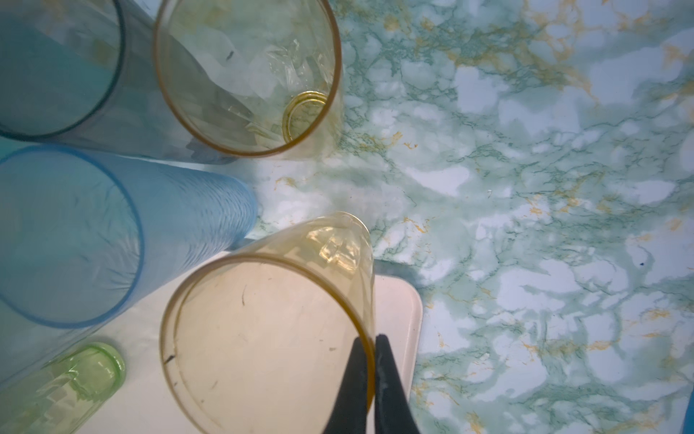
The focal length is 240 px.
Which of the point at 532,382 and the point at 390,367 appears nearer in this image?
the point at 390,367

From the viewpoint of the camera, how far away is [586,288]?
0.243 meters

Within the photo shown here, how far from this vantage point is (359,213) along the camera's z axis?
0.833 ft

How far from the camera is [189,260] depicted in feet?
0.533

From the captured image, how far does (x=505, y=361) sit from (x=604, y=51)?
317mm

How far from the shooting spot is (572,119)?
22.5 cm

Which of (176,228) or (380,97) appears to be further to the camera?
(380,97)

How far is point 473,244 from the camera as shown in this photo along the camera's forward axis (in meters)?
0.248

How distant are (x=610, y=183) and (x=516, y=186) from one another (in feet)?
0.323

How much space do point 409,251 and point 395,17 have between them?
219 millimetres

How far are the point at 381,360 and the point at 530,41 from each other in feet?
0.990

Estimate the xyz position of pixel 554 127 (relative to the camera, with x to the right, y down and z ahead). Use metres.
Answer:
(0.211, -0.085, 0.228)

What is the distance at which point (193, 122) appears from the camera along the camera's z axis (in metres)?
0.118

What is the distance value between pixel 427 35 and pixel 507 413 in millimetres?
392

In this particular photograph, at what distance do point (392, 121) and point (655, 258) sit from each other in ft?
1.029

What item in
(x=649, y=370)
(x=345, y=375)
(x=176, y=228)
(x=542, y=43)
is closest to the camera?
(x=345, y=375)

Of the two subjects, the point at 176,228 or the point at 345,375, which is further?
the point at 176,228

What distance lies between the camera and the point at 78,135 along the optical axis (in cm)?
12.0

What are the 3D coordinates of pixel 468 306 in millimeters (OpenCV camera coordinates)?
(132, 91, 256)

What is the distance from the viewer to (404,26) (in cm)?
23.0

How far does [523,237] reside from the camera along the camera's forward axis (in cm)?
24.3

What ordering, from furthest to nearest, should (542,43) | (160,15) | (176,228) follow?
(542,43) > (176,228) > (160,15)

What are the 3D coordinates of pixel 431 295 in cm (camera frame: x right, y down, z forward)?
(9.3, 7.9, 25.8)
